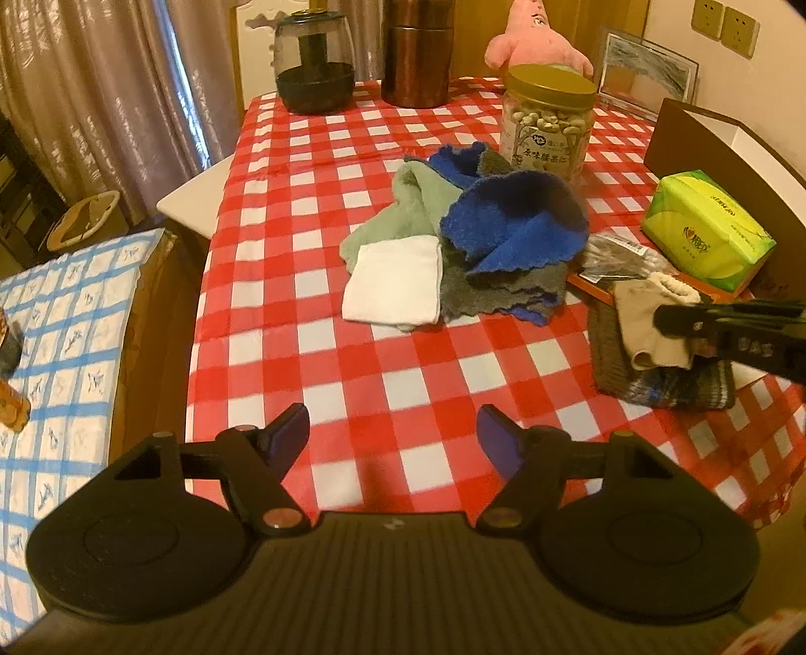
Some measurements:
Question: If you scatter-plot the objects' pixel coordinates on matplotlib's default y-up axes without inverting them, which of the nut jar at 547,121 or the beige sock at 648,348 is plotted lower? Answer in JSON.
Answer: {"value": "the nut jar"}

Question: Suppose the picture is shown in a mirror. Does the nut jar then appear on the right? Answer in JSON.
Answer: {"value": "no"}

